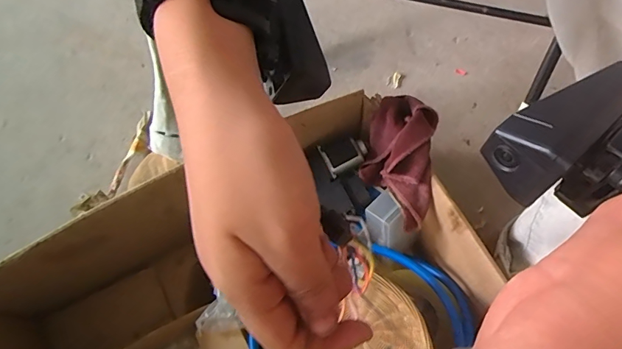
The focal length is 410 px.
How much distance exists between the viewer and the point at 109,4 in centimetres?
83.4

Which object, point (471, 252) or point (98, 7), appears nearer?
point (471, 252)

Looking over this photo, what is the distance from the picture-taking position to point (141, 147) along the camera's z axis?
682mm

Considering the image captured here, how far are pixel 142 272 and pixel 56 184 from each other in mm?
231

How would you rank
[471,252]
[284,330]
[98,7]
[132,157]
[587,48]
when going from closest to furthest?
[284,330] → [587,48] → [471,252] → [132,157] → [98,7]

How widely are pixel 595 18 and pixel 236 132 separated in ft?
0.960

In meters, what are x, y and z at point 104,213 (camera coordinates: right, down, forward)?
(-0.241, 0.045, 0.480)

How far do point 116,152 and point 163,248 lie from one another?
0.218 metres

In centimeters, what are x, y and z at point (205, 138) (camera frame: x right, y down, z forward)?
(-3.9, -1.3, 15.0)

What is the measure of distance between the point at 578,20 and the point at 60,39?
2.832 ft

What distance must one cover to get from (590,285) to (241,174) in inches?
4.26

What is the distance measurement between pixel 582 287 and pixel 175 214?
518mm

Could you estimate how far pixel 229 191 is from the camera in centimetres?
14.7

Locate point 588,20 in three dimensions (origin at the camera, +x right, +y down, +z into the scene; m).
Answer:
(0.205, -0.114, 0.304)

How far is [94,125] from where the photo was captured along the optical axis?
0.738m

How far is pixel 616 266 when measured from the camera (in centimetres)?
10.6

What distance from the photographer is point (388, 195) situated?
1.716 feet

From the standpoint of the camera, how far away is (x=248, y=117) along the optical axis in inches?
5.80

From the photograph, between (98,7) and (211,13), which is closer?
(211,13)

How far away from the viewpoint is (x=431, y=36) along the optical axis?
79.4cm

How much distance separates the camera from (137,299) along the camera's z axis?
0.592 m

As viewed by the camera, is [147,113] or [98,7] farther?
[98,7]

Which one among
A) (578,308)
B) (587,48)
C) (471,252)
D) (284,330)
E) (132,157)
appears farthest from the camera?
(132,157)
